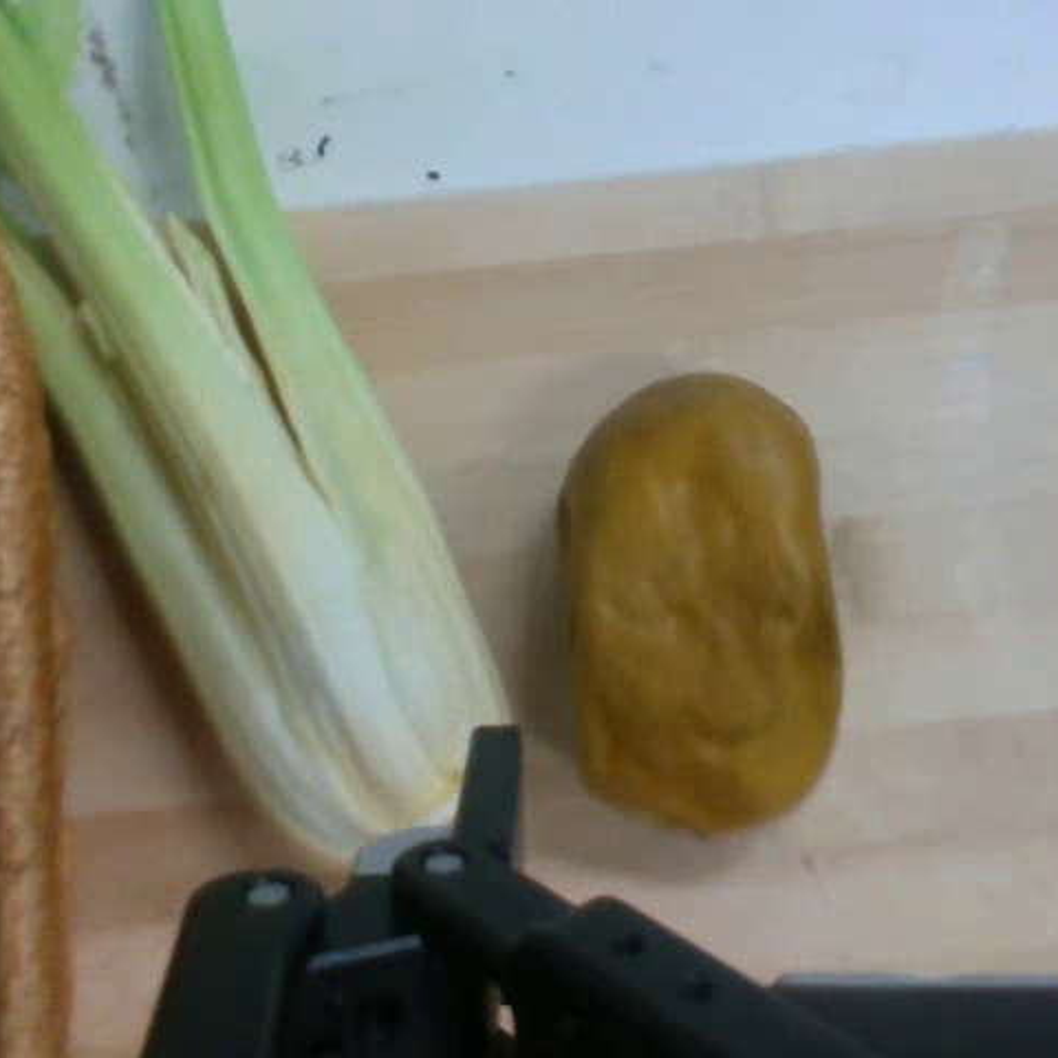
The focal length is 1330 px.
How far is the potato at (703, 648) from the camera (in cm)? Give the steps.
True size ≈ 9.3 cm
Edge pixels: (678, 374), (720, 833)
Apparent size = √((720 − 678)² + (833 − 374)²) = 461 px
Depth = focal length × true size / apparent size = 1330 × 9.3 / 461 = 26.8 cm
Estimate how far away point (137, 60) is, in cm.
35.1
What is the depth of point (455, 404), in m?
0.316
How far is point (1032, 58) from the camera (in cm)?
34.2
